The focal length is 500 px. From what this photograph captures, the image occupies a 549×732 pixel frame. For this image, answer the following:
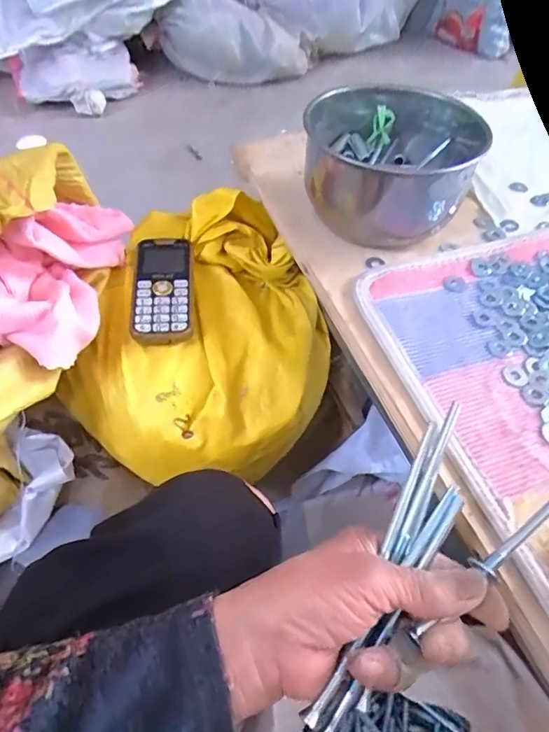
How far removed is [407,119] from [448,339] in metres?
0.264

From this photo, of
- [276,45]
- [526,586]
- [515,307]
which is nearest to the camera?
[526,586]

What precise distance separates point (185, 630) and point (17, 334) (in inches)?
11.56

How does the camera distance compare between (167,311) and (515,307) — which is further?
(167,311)

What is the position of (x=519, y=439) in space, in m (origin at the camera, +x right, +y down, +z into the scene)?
(0.172, 0.052, 0.351)

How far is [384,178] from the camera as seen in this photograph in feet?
1.476

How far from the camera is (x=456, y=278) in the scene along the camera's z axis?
457 millimetres

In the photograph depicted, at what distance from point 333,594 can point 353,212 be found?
353 mm

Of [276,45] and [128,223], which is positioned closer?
[128,223]

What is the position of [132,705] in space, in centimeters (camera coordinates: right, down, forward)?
(-6.7, 16.2, 23.7)

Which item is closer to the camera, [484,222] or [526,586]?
[526,586]

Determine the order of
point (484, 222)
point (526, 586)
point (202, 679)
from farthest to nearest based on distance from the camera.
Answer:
point (484, 222)
point (526, 586)
point (202, 679)

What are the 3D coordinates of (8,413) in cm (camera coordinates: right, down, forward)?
(-21.6, 3.9, 40.5)

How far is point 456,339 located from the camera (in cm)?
40.8

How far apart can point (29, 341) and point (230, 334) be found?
186 millimetres

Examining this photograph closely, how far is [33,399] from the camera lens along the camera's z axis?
425mm

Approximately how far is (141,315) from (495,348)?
31.3 centimetres

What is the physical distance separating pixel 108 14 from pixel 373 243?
2445 millimetres

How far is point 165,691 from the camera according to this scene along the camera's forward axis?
239 millimetres

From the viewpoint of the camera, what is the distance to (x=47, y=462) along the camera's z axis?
518mm

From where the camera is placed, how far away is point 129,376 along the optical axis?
46.2 centimetres

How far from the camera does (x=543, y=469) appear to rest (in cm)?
33.6

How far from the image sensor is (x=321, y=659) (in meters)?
0.246
